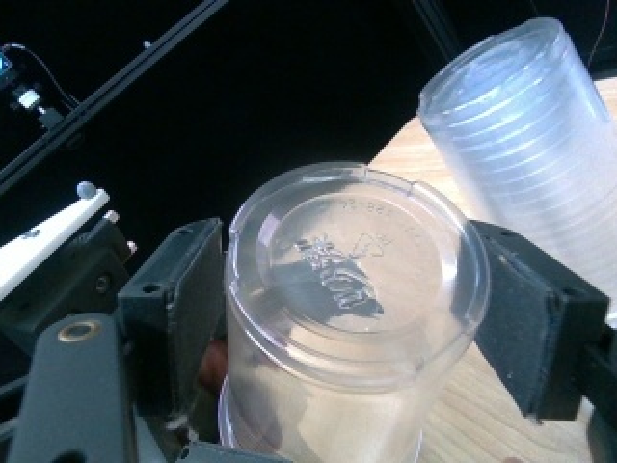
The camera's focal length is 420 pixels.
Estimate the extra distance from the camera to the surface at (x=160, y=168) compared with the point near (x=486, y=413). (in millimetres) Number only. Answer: 865
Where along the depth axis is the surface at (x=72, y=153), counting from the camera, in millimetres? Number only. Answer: 1010
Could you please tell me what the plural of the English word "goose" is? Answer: The plural of "goose" is "geese".
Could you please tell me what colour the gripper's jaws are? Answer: The gripper's jaws are dark grey to black.
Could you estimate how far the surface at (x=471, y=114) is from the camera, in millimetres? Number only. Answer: 132
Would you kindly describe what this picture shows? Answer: An upside-down clear plastic cup sits between the dark jaws of a gripper, with a stack of similar clear cups behind it on a light wooden surface.
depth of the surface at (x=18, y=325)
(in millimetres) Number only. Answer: 140
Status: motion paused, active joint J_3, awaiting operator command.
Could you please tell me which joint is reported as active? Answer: The active joint is J_3.
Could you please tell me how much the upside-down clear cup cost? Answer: I'm sorry, but the photo doesn't show what the cup cost.
